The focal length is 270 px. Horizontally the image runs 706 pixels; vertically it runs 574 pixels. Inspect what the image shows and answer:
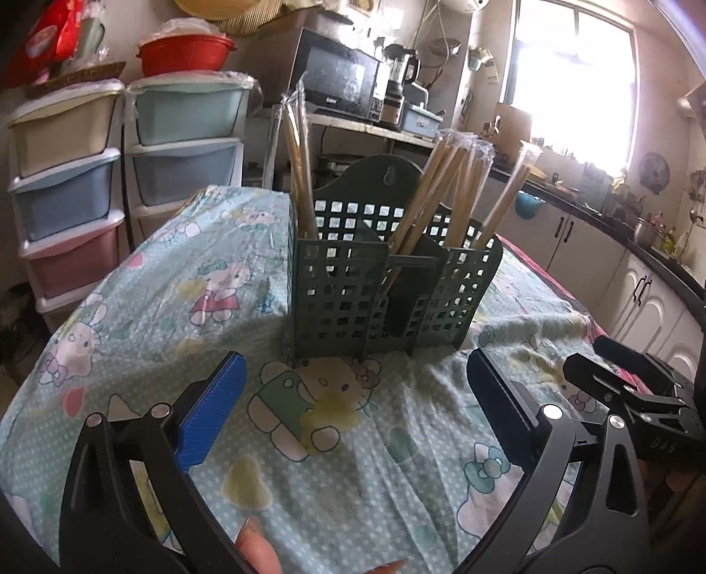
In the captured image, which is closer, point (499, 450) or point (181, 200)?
point (499, 450)

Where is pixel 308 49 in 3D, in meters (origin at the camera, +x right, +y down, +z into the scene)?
(-0.128, -0.679, 0.571)

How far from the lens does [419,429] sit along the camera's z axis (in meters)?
0.174

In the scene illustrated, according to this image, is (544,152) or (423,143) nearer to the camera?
(423,143)

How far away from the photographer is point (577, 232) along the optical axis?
1075mm

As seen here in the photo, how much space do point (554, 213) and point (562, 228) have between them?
0.314 ft

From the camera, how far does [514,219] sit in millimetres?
1287

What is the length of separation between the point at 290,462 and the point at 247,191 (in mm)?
560

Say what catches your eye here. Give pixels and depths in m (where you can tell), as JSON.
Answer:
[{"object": "bright window", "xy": [574, 80]}, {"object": "pale green cartoon-cat cloth", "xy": [212, 283], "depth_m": 0.276}, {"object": "dark green utensil caddy", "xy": [380, 292], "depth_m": 0.201}, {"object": "microwave", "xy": [340, 84], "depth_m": 0.733}]

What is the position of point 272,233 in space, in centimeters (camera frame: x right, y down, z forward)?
(-12.6, -7.7, 41.5)

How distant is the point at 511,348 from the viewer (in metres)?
0.270

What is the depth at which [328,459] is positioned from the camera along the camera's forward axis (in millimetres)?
145

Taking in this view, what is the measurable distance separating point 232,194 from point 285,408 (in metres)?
0.508

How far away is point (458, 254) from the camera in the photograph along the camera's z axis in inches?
7.88

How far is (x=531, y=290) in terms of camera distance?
0.415m

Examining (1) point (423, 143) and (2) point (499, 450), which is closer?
(2) point (499, 450)

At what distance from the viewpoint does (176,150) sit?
48.8cm

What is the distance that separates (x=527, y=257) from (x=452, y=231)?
45.8 centimetres
